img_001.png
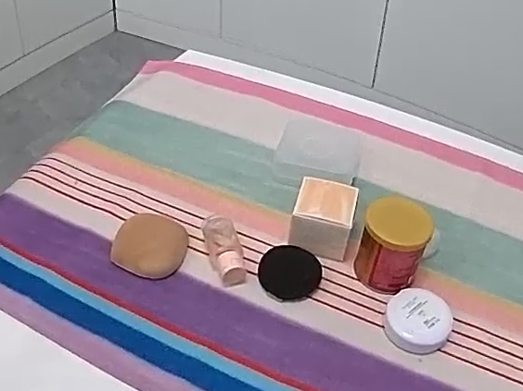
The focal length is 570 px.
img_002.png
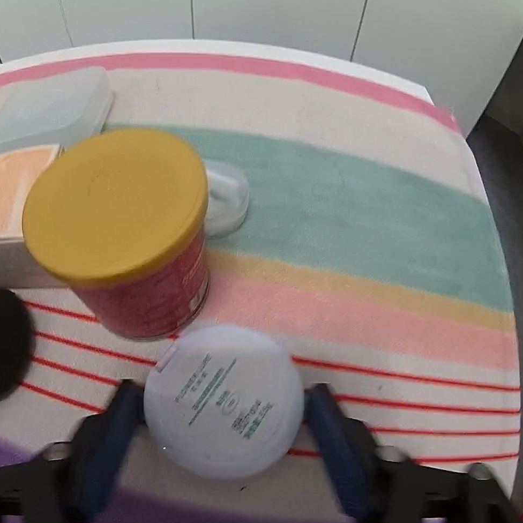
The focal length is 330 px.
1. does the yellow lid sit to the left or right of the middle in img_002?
left
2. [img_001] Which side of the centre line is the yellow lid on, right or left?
right
